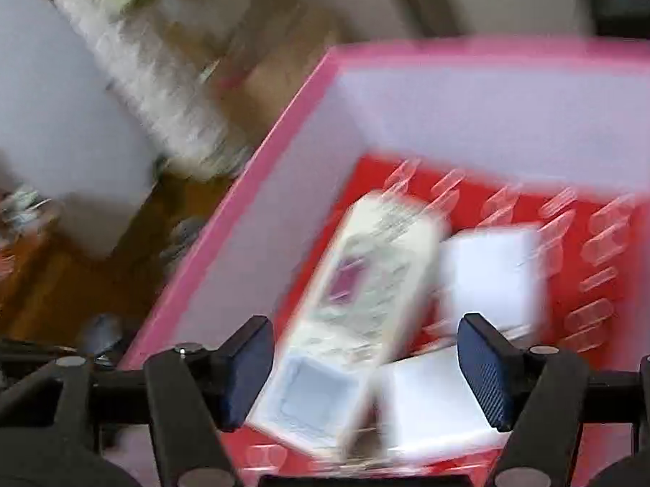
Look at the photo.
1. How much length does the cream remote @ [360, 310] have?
Around 14.7 centimetres.
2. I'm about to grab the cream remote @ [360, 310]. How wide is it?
Around 5.9 centimetres.
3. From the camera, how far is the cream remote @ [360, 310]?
Around 27.4 centimetres.
